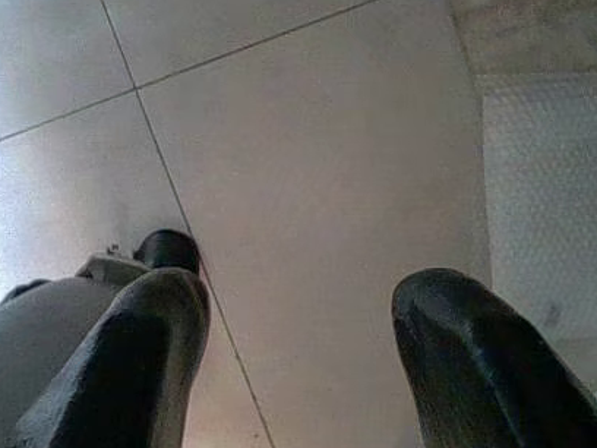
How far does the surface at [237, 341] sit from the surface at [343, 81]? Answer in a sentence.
The vector from the surface at [343, 81] to the surface at [237, 341] has a length of 0.306 m.
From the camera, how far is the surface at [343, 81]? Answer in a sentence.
The surface at [343, 81] has a depth from the camera of 0.638 m.
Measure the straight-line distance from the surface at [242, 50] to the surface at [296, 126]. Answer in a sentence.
The direct distance between the surface at [242, 50] and the surface at [296, 126] works out to 0.099 m.
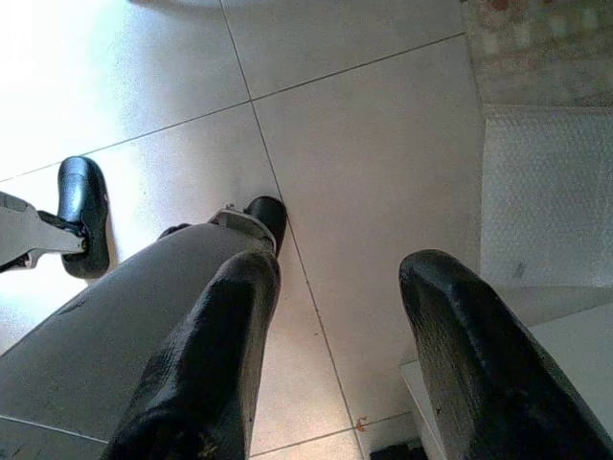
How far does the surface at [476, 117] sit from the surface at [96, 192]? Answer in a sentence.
The vector from the surface at [96, 192] to the surface at [476, 117] has a length of 0.622 m.
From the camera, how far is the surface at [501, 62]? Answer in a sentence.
The surface at [501, 62] has a depth from the camera of 0.603 m.
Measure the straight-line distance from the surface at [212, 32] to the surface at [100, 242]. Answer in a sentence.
The direct distance between the surface at [212, 32] and the surface at [100, 242] works out to 0.382 m.
